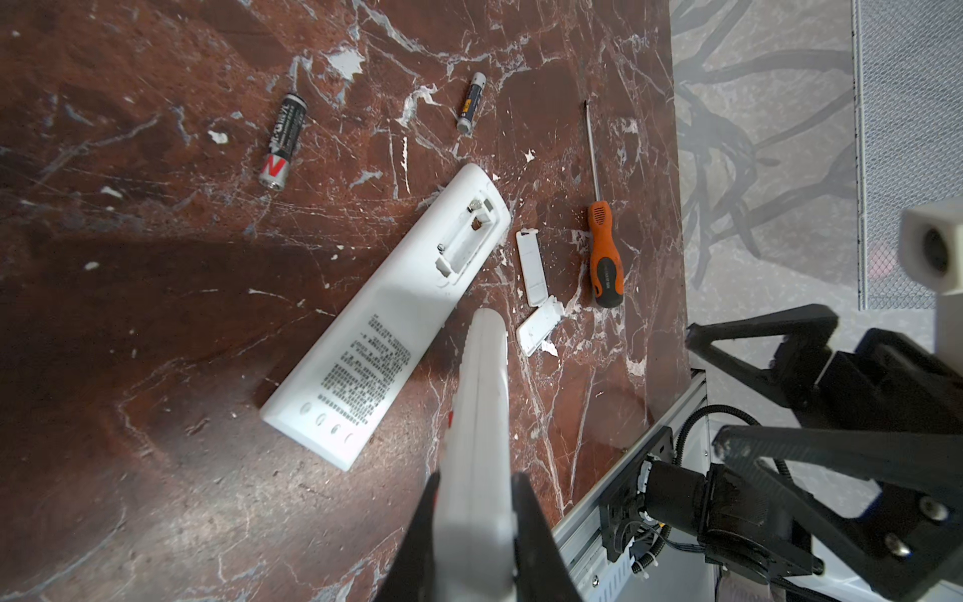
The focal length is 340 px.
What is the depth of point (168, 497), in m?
0.132
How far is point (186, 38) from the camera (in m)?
0.138
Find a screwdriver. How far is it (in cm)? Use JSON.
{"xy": [607, 262], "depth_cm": 33.6}
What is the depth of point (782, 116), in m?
0.519
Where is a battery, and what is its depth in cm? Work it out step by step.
Pixel: (292, 114)
Edges: (269, 189), (297, 95)
Apparent span = sqrt((297 - 269)**2 + (189 - 95)**2) = 98 px
Real span ~ 4.3 cm
Depth = focal length * real span / apparent span = 340 * 4.3 / 98 = 14.9 cm
